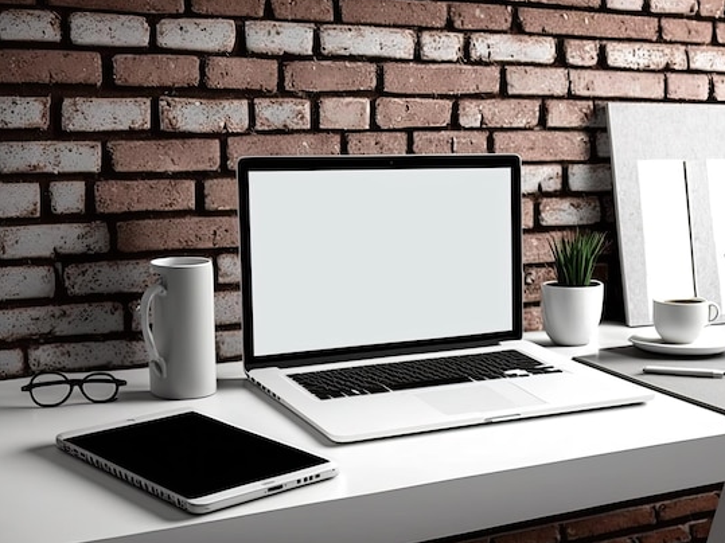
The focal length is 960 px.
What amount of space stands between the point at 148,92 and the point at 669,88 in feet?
3.79

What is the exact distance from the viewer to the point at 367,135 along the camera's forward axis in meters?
1.87

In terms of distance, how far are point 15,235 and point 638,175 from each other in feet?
4.10

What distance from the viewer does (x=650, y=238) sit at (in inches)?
80.2

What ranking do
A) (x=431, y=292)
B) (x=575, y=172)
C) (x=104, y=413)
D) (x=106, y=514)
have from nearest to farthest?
(x=106, y=514)
(x=104, y=413)
(x=431, y=292)
(x=575, y=172)

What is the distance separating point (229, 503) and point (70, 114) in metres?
0.87

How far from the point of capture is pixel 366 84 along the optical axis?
186 centimetres

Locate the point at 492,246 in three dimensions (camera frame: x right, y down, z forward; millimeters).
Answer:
(242, -46, 1775)

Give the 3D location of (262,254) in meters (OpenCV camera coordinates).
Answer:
(-0.16, -0.03, 1.59)

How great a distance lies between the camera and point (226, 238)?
1.78 m

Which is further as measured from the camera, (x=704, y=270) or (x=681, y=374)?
(x=704, y=270)

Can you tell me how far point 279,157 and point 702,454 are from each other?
0.80 m

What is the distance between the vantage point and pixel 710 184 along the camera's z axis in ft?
6.91

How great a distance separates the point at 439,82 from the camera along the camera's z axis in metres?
1.92

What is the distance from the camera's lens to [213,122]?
1748 mm

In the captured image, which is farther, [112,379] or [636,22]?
[636,22]

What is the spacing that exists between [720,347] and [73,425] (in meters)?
1.10

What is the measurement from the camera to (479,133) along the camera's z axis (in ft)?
6.46

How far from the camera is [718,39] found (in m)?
2.20

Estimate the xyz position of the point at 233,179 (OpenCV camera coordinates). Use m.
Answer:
(-0.24, -0.17, 1.78)

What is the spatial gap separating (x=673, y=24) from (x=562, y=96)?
0.34m

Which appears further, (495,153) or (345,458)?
(495,153)

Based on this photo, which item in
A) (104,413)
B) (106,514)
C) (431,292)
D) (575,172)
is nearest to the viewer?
(106,514)
